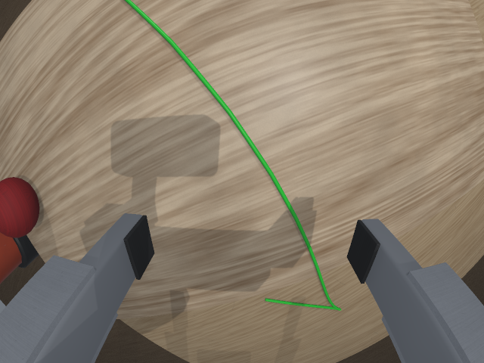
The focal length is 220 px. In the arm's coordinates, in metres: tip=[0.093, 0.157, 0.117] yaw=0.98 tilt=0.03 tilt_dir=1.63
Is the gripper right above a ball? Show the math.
Ball: at (17, 207)
Spot straight below the gripper: (249, 186)
Offset right in the picture ≈ -0.225 m
Offset up in the picture ≈ -0.010 m
Picture right, in the arm's axes = (cos(yaw), sin(yaw)) = (cos(0.98), sin(0.98)) = (0.557, 0.830)
Picture up, in the arm's axes = (-sin(yaw), cos(yaw)) = (-0.830, 0.557)
Move = offset right × picture right + offset up × picture up = -0.225 × (0.557, 0.830) + (-0.010) × (-0.830, 0.557) = (-0.117, -0.192) m
Target = tip + move = (0.093, 0.157) + (-0.117, -0.192) = (-0.024, -0.035) m
Length of the move = √((-0.117)² + (-0.192)²) = 0.225 m
Lined up (within 0.02 m)? 0.225 ≥ 0.02, so no
